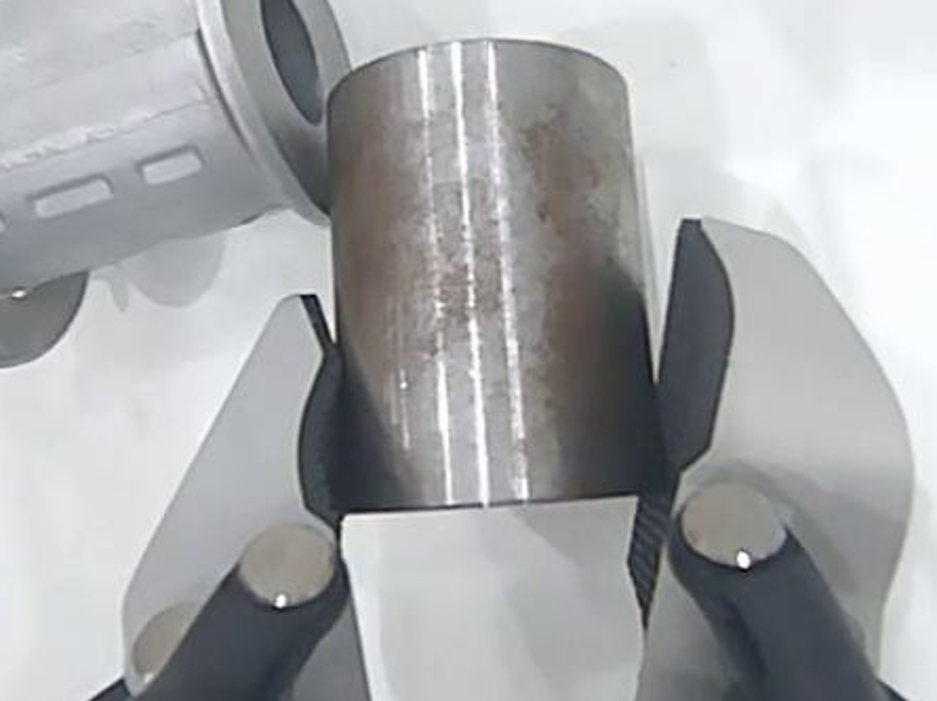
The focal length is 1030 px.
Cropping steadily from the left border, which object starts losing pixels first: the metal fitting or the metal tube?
the metal fitting
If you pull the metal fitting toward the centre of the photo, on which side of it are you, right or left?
right
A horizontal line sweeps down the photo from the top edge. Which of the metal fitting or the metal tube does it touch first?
the metal fitting
